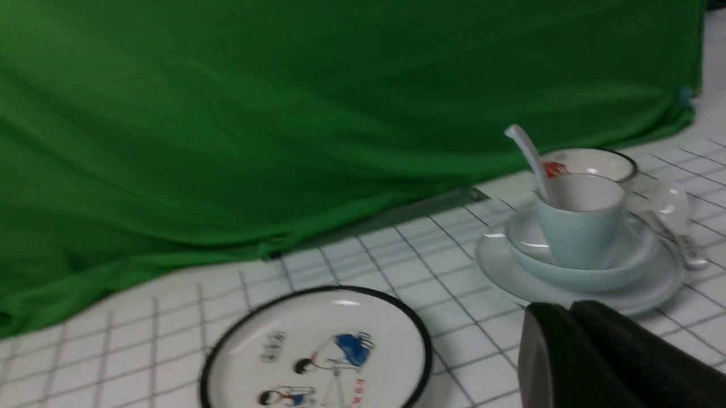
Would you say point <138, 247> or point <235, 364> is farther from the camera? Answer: point <138, 247>
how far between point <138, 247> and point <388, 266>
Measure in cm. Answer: approximately 28.7cm
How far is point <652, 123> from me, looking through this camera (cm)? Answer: approximately 75.1cm
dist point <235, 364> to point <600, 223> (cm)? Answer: approximately 32.7cm
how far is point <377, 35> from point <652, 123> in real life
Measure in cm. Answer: approximately 44.9cm
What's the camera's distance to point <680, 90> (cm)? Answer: approximately 75.6cm
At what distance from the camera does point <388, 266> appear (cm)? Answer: approximately 54.6cm
